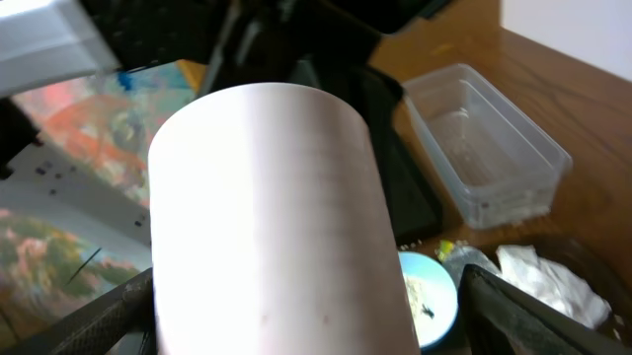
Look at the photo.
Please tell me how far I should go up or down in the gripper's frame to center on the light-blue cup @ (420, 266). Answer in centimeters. Down 20.4 cm
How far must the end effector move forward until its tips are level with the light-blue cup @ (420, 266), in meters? 0.253 m
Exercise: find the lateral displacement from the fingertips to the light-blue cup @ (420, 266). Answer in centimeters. Right 13.5 cm
